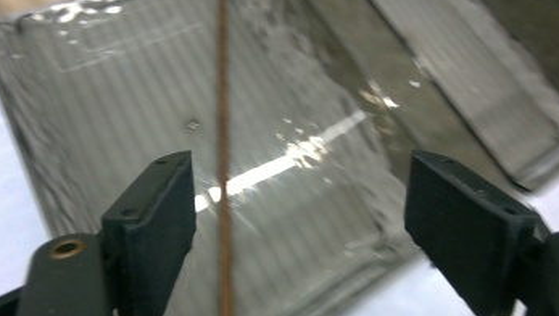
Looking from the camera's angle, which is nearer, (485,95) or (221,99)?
(221,99)

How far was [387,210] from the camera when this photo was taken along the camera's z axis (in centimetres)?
23.2

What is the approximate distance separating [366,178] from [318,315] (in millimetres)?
91

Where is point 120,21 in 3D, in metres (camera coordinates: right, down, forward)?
(-0.116, -0.099, 0.249)

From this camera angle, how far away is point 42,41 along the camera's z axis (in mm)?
233

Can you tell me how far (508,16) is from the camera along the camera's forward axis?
281 millimetres

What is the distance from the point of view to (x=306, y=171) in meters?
0.23

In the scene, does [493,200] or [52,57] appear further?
[52,57]

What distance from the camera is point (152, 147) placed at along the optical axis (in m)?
0.22

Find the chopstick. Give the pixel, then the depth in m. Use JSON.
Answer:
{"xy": [223, 157], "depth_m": 0.224}

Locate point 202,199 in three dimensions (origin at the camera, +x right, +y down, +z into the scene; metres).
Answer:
(-0.047, 0.025, 0.212)

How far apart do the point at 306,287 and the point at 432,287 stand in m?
0.08

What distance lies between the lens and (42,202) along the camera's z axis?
0.13m

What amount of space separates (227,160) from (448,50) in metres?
0.21

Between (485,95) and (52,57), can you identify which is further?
(485,95)

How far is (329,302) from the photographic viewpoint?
0.675 ft

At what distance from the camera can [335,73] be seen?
0.20m

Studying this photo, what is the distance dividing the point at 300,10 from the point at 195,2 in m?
0.11
